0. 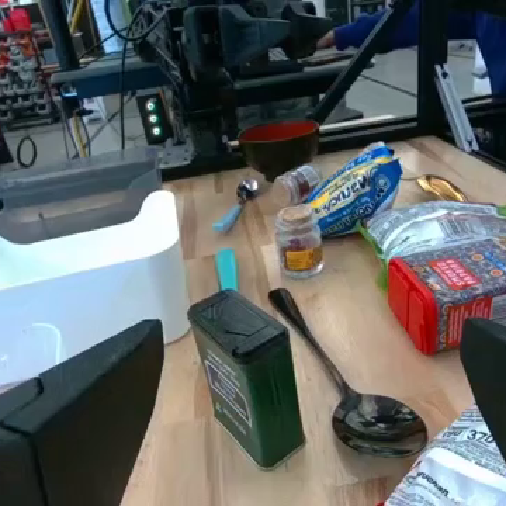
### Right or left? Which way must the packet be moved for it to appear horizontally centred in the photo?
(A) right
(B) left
B

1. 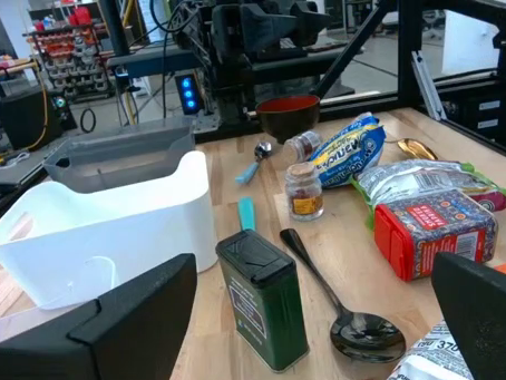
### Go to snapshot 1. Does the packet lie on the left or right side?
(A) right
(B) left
A

